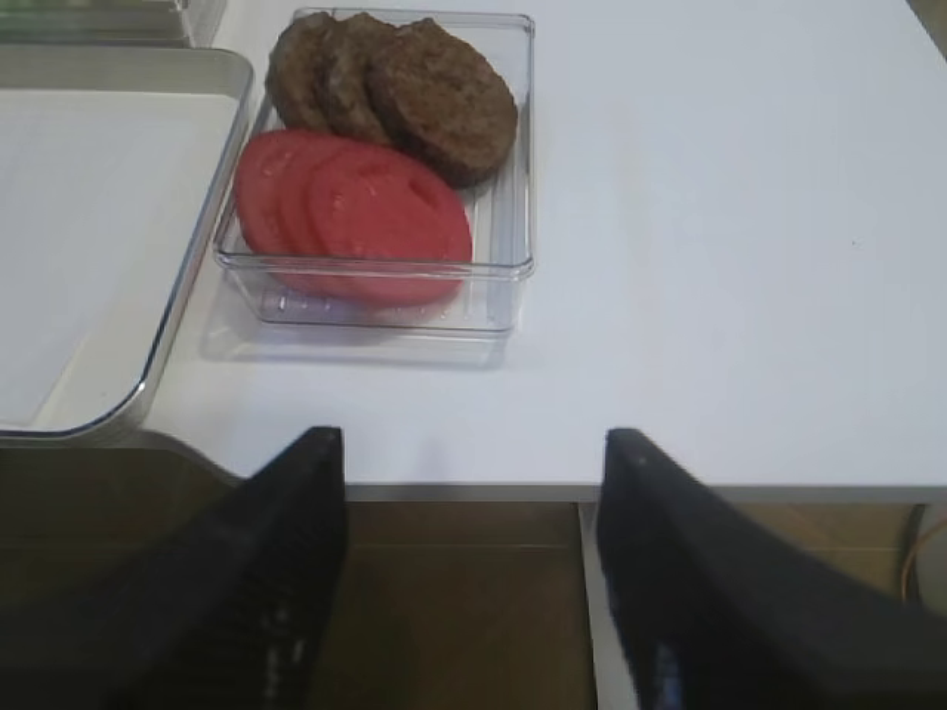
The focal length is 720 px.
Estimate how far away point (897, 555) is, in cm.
94.0
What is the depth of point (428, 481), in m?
0.289
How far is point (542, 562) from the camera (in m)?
0.973
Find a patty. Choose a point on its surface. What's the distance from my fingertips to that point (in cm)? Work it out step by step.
Where the fingertips would meet: at (474, 480), depth ≈ 12.2 cm
Patty: at (441, 102), depth ≈ 35.4 cm
Forward = object depth − fingertip depth = 35.4 − 12.2 = 23.2 cm
Right of the fingertips ≈ -1.7 cm
Down from the fingertips ≈ -13.8 cm
Total distance = √(forward² + right² + down²) = √(23.2² + (-1.7)² + (-13.8)²) = 27.0 cm
